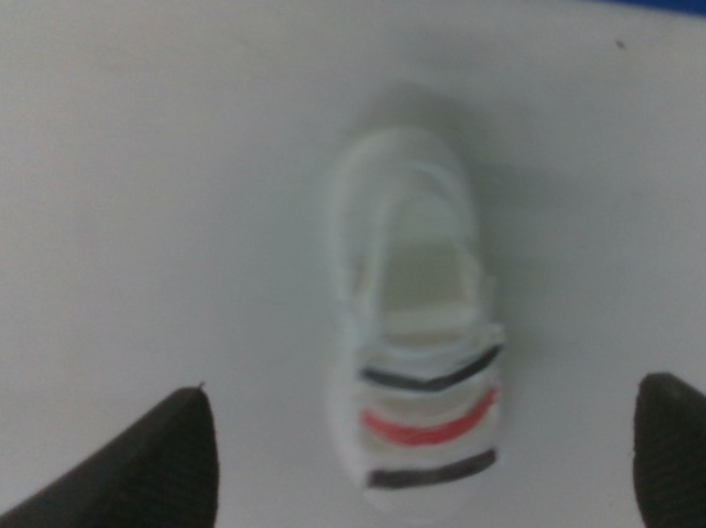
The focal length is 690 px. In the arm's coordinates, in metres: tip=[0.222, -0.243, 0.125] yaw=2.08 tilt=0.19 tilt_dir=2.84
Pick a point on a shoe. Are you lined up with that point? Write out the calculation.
Shoe: pixel (412, 339)
Where the gripper would land: (378, 281)
Offset right in the image ≈ 0.009 m
Offset up in the image ≈ -0.017 m
Image right, in the arm's axes = (cos(yaw), sin(yaw)) = (cos(2.08), sin(2.08)) = (-0.487, 0.873)
Image up, in the arm's axes = (-sin(yaw), cos(yaw)) = (-0.873, -0.487)
Move = offset right * image right + offset up * image up = 0.009 * (-0.487, 0.873) + (-0.017) * (-0.873, -0.487) = (0.010, 0.016) m
Target = tip + move = (0.222, -0.243) + (0.010, 0.016) = (0.232, -0.227) m
Distance to move = sqrt(0.010^2 + 0.016^2) = 0.019 m
Lined up (within 0.02 m)? 0.019 < 0.02, so yes
